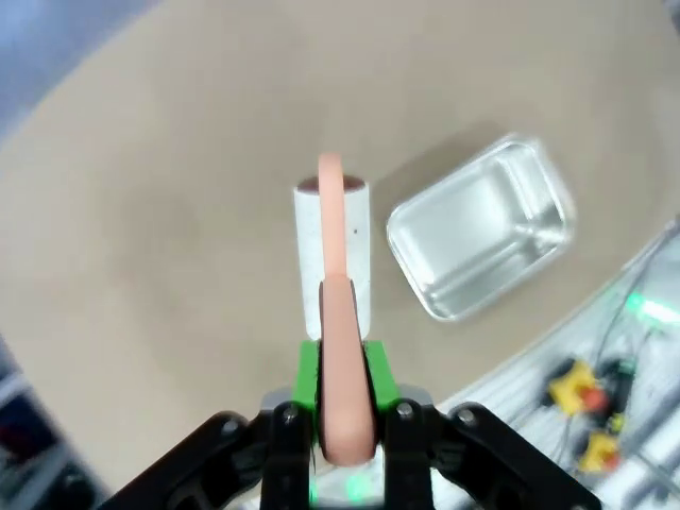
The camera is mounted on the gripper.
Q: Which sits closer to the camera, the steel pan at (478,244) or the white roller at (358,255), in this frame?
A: the white roller
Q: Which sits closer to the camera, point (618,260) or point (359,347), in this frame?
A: point (359,347)
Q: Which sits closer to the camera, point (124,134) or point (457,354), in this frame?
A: point (124,134)
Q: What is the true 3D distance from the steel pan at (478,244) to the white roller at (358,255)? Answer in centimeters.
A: 25.5 cm
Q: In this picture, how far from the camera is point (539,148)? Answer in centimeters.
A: 40.9 cm
